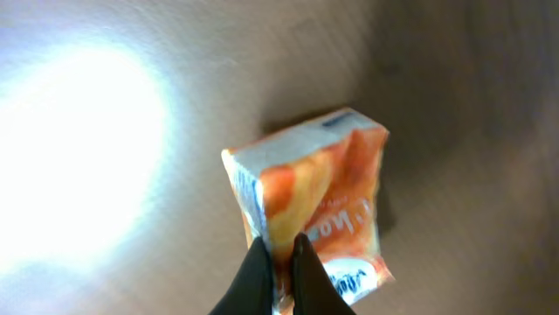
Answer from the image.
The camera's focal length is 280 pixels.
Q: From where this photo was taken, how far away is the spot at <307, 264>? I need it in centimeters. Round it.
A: 8 cm.
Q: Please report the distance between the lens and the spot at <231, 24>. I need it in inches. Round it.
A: 4 in.
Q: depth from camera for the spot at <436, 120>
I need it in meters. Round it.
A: 0.12 m.
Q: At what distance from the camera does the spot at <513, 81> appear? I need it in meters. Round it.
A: 0.12 m.
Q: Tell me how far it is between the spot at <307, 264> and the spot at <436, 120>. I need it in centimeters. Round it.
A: 9 cm.
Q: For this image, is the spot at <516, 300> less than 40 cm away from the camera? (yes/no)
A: Yes.
